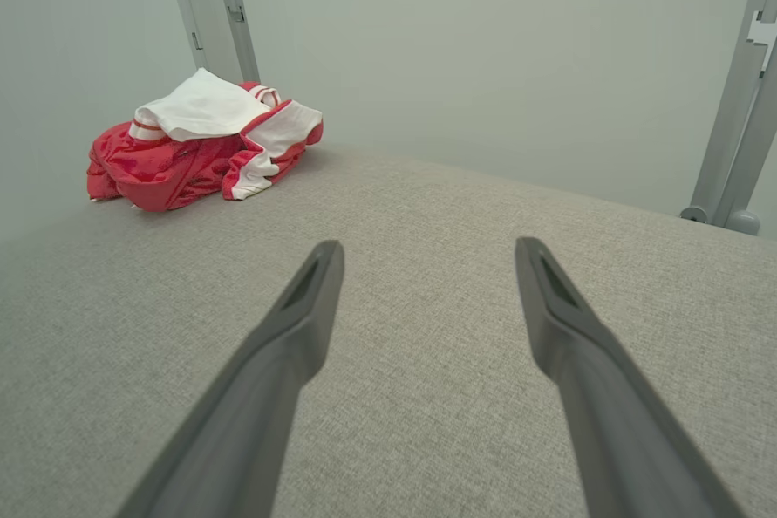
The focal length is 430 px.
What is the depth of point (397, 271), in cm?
28.7
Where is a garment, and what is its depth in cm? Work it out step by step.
Pixel: (215, 139)
Endpoints: (167, 96), (233, 199)
Size in the image = √((233 − 167)² + (199 − 96)²) = 122 px
Physical size ≈ 11.4 cm
Depth = focal length × physical size ÷ size in the image = 430 × 11.4 ÷ 122 = 40.2 cm
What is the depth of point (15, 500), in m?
0.180
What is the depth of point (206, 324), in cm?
25.6
